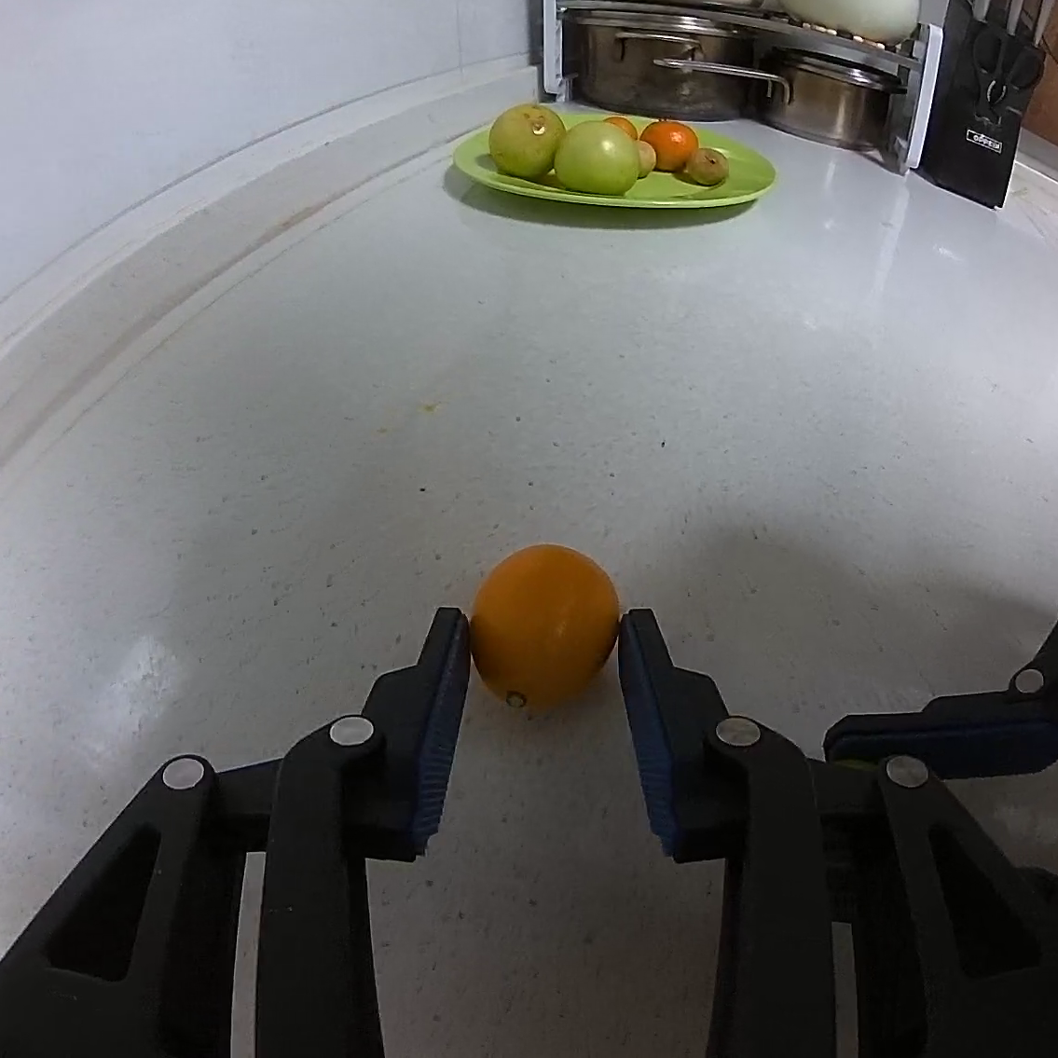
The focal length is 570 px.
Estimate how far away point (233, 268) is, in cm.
28.9
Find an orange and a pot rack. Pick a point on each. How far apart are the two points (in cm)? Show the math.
Orange: at (542, 625), depth ~ 11.1 cm
Pot rack: at (799, 33), depth ~ 37.8 cm
Offset in the image plane ~ 51.0 cm
Depth offset = 37.8 - 11.1 = 26.7 cm
Total distance = sqrt(offset in the image plane**2 + depth offset**2) = sqrt(51.0**2 + 26.7**2) = 57.6 cm
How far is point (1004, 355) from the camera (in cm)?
22.8
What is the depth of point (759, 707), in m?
0.126
